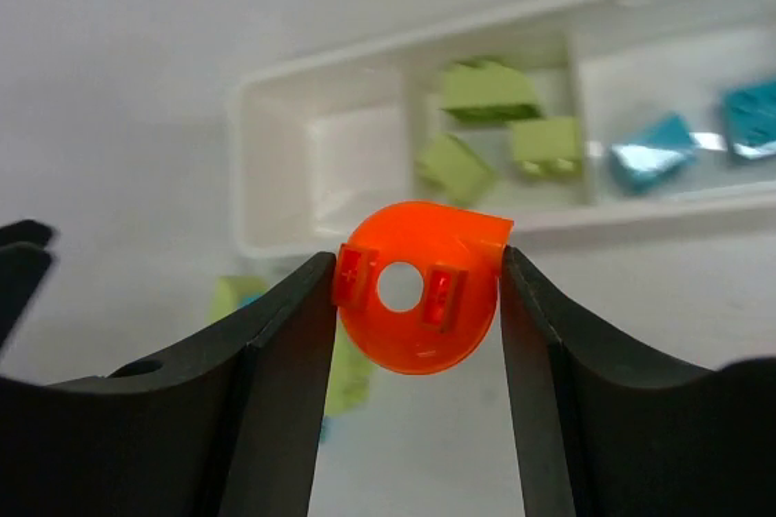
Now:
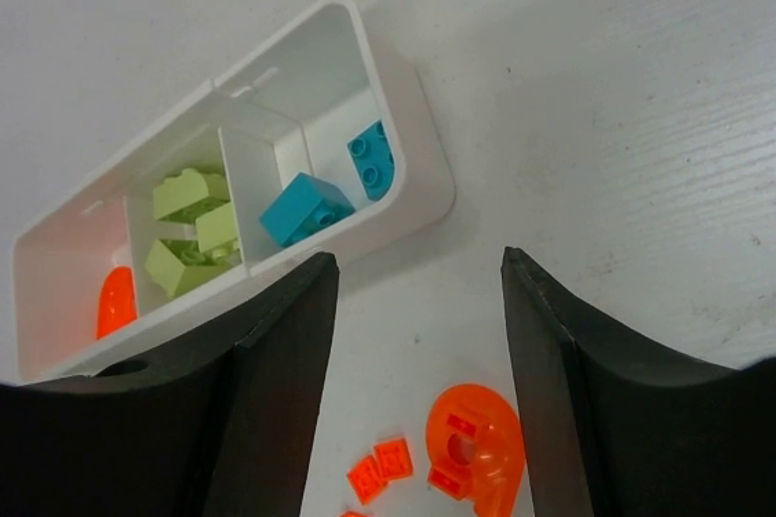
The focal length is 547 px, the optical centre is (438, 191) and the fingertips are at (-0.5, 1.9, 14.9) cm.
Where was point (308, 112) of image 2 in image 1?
[648, 39]
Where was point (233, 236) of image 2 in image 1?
[564, 156]
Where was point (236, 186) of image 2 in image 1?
[583, 104]
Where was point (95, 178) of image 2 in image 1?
[389, 47]
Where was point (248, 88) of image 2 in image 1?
[645, 2]
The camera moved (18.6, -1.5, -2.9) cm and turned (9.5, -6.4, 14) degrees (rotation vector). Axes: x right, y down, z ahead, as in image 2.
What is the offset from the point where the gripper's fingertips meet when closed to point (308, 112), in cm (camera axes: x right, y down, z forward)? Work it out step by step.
In image 1: (648, 39)
Lens distortion: small
Corrected for the turn = (648, 39) rotated by (-9.5, 6.4, -14) degrees = (678, 74)
Disparity in x = 678 - 308 = 370 px
Pixels from centre = 678 - 438 = 240 px
Depth = (focal length × move right - pixels from centre × move ahead) / disparity = (547 × 18.6 - 240 × (-2.9)) / 370 = (10174.2 - (-696)) / 370 = 10870.2 / 370 = 29.4 cm
Right of the camera = (x - centre x) × depth / focal length = (308 - 438) × 29.4 / 547 = -7.0 cm
Down from the camera = (y - centre y) × depth / focal length = (112 - 191) × 29.4 / 547 = -4.2 cm
From the fingertips = (right, down, depth) - fingertips = (-7.0, -4.2, 29.4) - (-0.5, 1.9, 14.9) = (-6.5, -6.1, 14.5) cm
If I closed now, would that point be between the fingertips? no
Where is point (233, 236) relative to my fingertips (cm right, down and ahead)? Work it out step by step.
In image 1: (564, 156)
Lens distortion: small
Corrected for the turn = (564, 156) rotated by (-9.5, 6.4, -14) degrees = (628, 208)
Disparity in x = 628 - 233 = 395 px
Pixels from centre = 628 - 438 = 190 px
Depth = (focal length × move right - pixels from centre × move ahead) / disparity = (547 × 18.6 - 190 × (-2.9)) / 395 = (10174.2 - (-551)) / 395 = 10725.2 / 395 = 27.2 cm
Right of the camera = (x - centre x) × depth / focal length = (233 - 438) × 27.2 / 547 = -10.2 cm
Down from the camera = (y - centre y) × depth / focal length = (236 - 191) × 27.2 / 547 = 2.2 cm
From the fingertips = (right, down, depth) - fingertips = (-10.2, 2.2, 27.2) - (-0.5, 1.9, 14.9) = (-9.7, 0.3, 12.3) cm
If I closed now, would that point be between the fingertips? no
